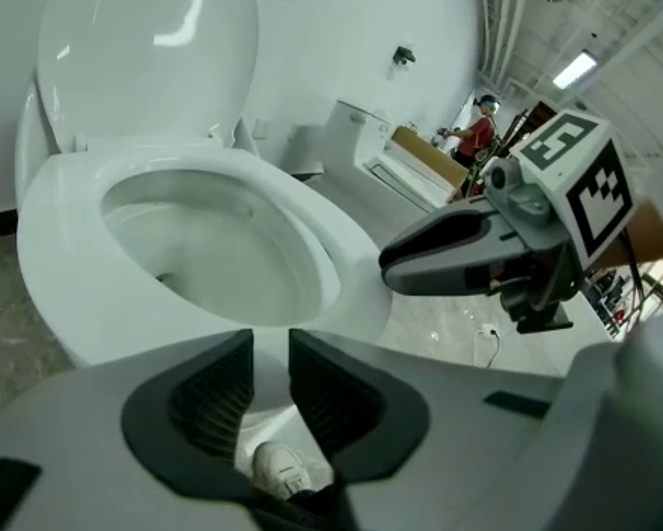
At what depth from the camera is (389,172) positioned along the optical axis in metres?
0.913

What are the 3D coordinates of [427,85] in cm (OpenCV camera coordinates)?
(105.5, -168.0, 182.8)

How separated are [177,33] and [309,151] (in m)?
1.123

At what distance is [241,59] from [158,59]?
0.523 feet

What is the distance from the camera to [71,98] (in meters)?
0.119

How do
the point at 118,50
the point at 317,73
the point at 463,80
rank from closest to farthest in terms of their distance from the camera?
the point at 118,50 → the point at 317,73 → the point at 463,80

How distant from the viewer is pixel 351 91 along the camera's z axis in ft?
3.629

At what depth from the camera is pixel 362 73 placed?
104.7cm

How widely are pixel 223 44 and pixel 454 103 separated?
14.195 feet

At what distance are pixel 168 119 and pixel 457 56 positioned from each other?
3243 millimetres

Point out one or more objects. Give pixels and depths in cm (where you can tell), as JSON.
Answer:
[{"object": "bowl", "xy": [53, 288]}, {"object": "shoe", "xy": [279, 471]}, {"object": "toilet seat", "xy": [341, 249]}, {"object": "lid", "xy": [148, 32], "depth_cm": 15.0}]

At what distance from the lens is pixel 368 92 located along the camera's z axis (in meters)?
1.240

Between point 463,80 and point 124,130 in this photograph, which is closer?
point 124,130

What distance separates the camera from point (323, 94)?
0.957m

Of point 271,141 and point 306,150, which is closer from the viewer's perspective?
point 271,141

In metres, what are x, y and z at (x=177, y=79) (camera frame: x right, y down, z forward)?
(-0.241, -0.305, 0.236)

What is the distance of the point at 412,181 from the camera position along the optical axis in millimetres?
961

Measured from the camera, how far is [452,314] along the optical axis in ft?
4.322
